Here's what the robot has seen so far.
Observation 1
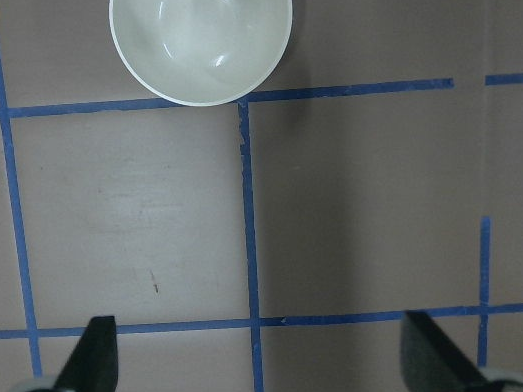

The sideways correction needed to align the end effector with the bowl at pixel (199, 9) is 0.034 m left.
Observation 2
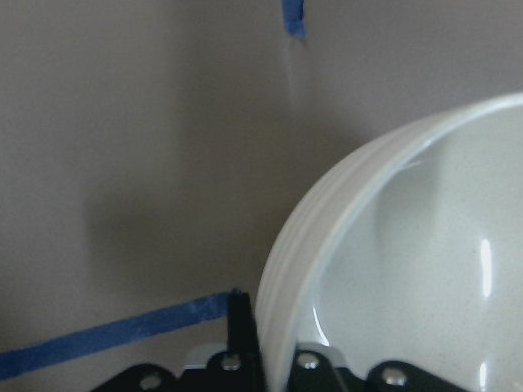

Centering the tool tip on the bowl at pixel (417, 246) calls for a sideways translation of 0.064 m right.
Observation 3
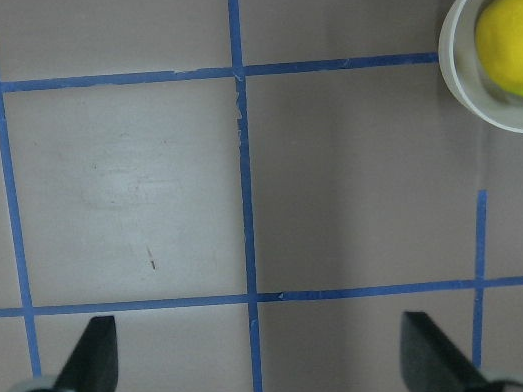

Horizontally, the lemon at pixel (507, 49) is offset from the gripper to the right.
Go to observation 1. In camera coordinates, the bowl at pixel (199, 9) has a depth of 0.445 m.
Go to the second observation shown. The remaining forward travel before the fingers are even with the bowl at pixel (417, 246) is 0.023 m.
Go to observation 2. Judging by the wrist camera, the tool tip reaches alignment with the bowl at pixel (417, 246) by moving up.
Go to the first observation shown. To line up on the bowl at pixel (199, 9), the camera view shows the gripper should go up.
